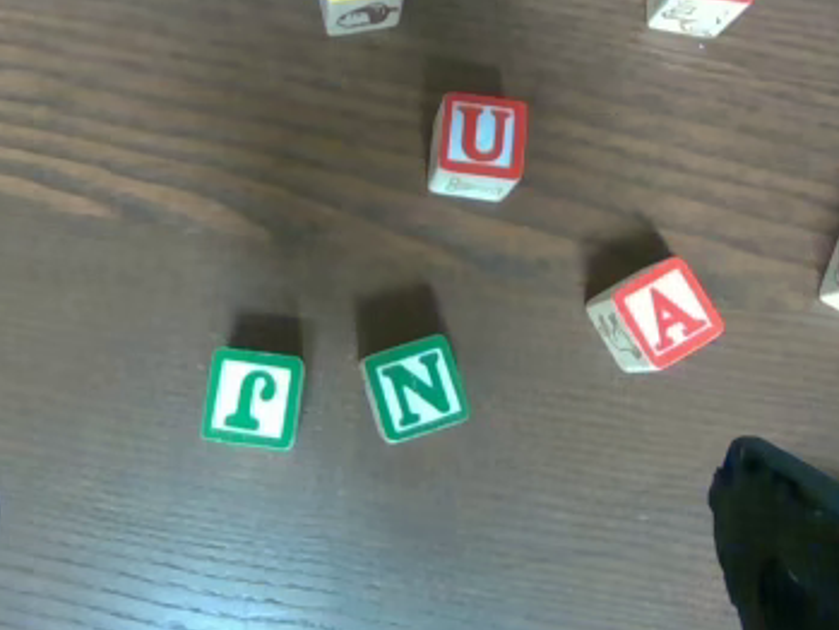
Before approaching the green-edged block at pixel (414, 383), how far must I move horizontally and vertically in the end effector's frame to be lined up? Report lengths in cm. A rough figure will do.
Right 2 cm, down 9 cm

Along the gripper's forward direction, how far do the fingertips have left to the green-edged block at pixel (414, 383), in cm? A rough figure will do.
14 cm

